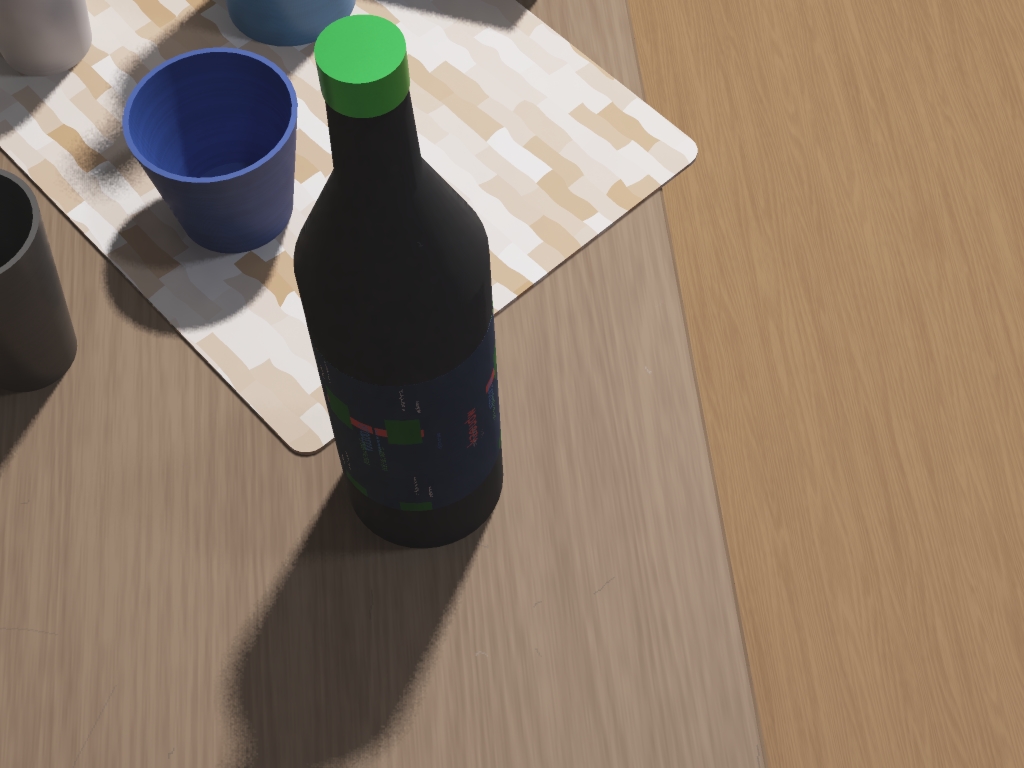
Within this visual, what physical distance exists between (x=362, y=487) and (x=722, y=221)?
1103 millimetres

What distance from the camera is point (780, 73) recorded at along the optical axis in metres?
1.87

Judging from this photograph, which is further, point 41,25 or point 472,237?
point 41,25

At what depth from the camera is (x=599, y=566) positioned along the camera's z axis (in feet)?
2.48

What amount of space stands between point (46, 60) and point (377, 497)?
1.169 ft

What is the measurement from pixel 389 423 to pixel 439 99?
0.30 meters

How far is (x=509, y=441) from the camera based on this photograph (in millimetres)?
790

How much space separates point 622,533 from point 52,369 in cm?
29.6

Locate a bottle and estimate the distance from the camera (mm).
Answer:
(398,305), 594 mm

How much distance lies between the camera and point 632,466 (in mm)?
781

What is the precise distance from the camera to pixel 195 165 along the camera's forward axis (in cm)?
86.4

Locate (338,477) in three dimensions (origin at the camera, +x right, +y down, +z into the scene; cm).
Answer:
(-8.4, 4.6, 78.2)

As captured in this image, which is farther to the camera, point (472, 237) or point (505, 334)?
point (505, 334)

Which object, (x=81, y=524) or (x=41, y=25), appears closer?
(x=81, y=524)

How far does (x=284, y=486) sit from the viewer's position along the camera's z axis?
2.560 feet

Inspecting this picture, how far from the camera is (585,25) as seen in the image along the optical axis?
930mm

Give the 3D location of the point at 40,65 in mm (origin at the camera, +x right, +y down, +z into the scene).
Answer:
(-266, -180, 907)

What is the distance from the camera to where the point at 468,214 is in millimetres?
611
